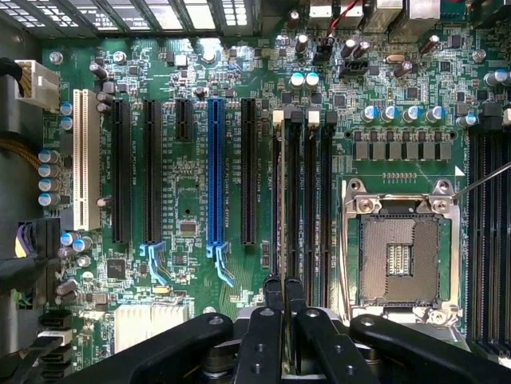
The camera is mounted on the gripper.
**From this vantage point, how far off is the empty processor socket near <400, 253> (m)? Digits only.**
0.198

**Compared to 0.1 metres, is the empty processor socket near <400, 253> wider?**
no

**From this vantage point, how far off is the green motherboard near <184, 192> (m)? Digits only.**
0.203

